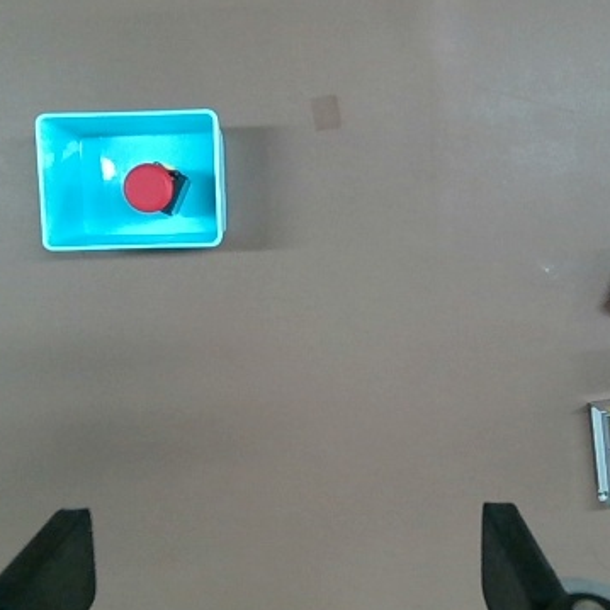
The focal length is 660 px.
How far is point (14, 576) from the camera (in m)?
0.12
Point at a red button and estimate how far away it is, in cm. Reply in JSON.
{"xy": [148, 184], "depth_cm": 51.3}
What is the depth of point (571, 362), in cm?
61.1
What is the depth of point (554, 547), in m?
0.63
